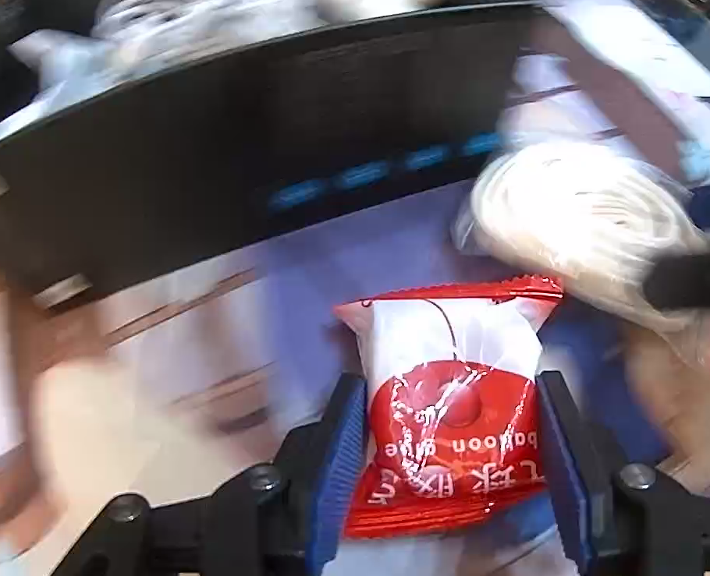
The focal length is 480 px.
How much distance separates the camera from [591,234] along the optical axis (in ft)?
0.46

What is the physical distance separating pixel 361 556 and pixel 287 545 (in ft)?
0.18

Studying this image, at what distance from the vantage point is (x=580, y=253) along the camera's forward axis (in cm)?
13.8

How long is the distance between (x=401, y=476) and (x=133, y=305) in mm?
105

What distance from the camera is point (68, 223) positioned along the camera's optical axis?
0.12 metres

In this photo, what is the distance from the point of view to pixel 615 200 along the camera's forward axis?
0.470 ft

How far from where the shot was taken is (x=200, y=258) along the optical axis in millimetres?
158

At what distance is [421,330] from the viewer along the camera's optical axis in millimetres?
129

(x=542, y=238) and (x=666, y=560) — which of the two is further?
(x=542, y=238)

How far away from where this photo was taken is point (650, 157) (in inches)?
7.00

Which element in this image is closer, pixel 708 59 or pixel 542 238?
pixel 542 238

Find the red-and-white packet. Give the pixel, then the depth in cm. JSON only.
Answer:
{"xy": [450, 405], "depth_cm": 11.8}

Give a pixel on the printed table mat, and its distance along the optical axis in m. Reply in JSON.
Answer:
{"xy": [157, 422], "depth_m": 0.136}

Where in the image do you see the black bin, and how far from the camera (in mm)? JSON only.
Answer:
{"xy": [267, 134], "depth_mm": 118}

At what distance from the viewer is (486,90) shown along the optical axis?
5.11 inches

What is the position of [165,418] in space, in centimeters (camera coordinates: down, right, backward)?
(4.0, -6.0, -13.7)

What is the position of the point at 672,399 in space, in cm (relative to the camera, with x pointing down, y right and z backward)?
(3.9, 10.2, -13.0)

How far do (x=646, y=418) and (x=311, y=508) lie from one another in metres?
0.11

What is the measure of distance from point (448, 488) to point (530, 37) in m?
0.12

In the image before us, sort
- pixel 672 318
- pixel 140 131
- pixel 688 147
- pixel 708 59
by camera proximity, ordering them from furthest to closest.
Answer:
pixel 708 59 → pixel 688 147 → pixel 672 318 → pixel 140 131
